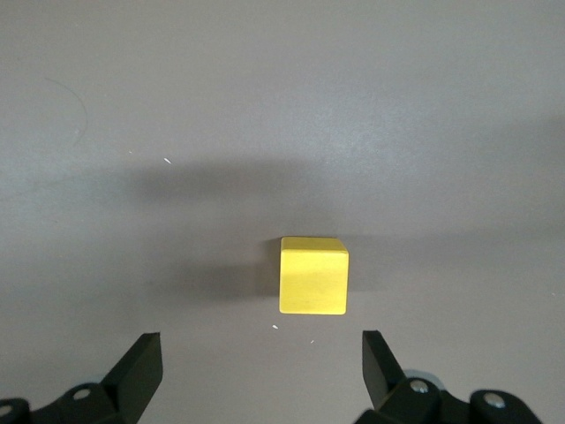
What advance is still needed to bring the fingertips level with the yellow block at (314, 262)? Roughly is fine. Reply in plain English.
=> Ignoring sideways offset, the yellow block at (314, 262) is ahead of the fingertips along the gripper's pointing direction by 9 centimetres.
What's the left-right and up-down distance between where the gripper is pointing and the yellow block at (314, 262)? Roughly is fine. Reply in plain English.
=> Along its own axes, the gripper should go toward the yellow block at (314, 262) by 3 centimetres right and 1 centimetre up.
